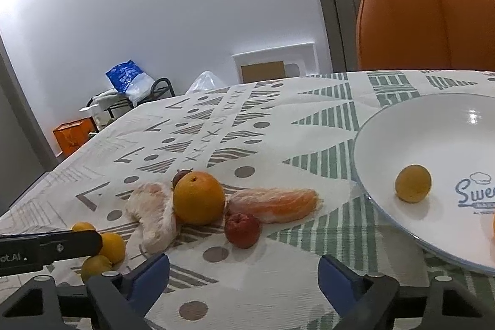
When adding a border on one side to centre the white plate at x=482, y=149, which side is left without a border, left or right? left
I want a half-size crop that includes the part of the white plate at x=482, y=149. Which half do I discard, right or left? left
